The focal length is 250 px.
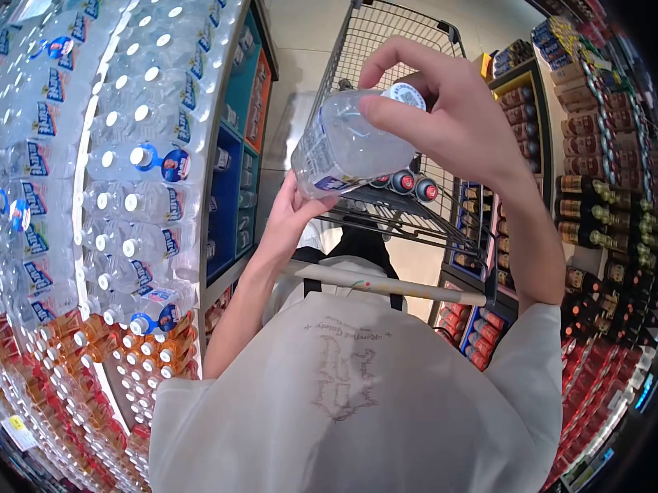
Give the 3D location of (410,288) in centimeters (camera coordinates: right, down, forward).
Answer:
(14.9, 7.6, 44.0)

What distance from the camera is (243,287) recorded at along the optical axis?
0.343 metres

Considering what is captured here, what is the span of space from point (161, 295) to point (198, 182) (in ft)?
0.903

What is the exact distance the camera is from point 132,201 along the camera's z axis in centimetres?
32.3

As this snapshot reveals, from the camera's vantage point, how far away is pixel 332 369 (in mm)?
248

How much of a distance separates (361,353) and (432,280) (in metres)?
1.308

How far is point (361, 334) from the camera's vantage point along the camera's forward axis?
0.312 m

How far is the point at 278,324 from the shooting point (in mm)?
344

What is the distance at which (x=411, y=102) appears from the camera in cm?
14.3

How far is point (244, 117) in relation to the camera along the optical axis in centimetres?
85.1

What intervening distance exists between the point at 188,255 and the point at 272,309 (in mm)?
294

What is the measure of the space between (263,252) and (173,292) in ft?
1.051

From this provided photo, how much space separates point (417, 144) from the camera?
0.141m

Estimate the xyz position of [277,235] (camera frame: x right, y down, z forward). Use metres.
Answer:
(-0.065, -0.015, 0.316)

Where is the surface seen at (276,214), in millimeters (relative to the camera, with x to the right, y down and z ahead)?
(-68, -42, 327)

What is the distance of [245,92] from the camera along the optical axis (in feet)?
2.645
